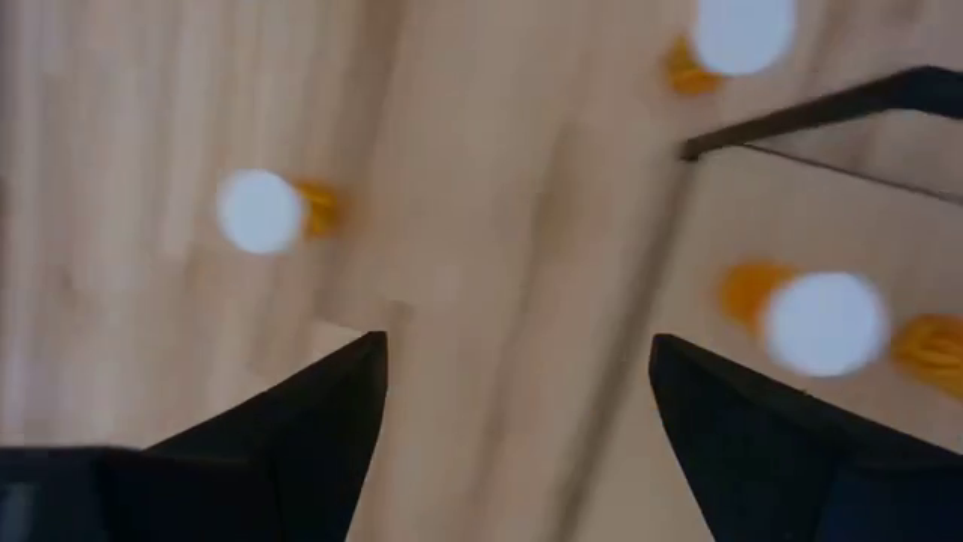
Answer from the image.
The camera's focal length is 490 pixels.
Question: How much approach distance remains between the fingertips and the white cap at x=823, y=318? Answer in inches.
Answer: 3.6 inches

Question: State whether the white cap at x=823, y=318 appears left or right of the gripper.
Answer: right

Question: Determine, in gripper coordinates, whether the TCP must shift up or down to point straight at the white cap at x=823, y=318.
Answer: down

